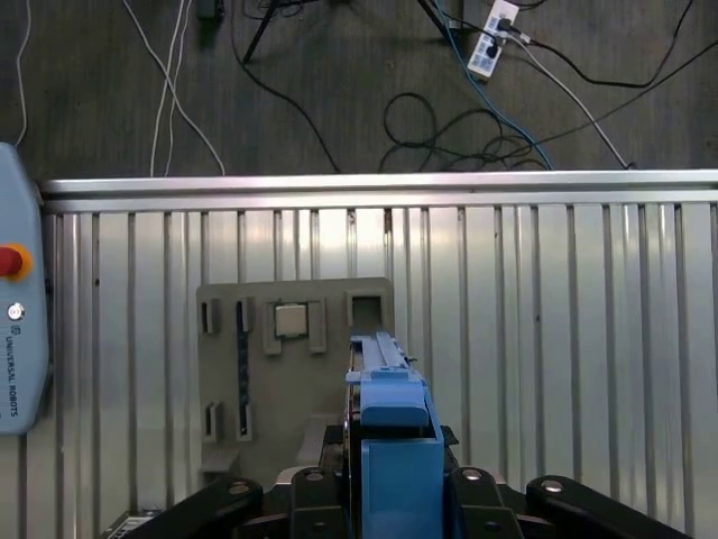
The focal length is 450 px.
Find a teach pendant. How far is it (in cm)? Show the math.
Location: (17, 325)
Edge pixels: (24, 172), (24, 432)
Size in pixels = 432 - 172 = 260 px
True size ≈ 26.3 cm
Depth = focal length · true size / size in pixels = 450 · 26.3 / 260 = 45.5 cm
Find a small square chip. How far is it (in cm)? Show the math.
Location: (292, 322)
Edge pixels: (290, 303), (291, 337)
Size in pixels = √((291 - 290)² + (337 - 303)²) = 34 px
True size ≈ 3.5 cm
Depth = focal length · true size / size in pixels = 450 · 3.5 / 34 = 46.3 cm
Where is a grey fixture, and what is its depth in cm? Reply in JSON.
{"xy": [292, 381], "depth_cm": 46.9}
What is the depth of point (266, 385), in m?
0.469
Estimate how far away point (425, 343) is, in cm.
48.3
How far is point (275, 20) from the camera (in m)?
1.338
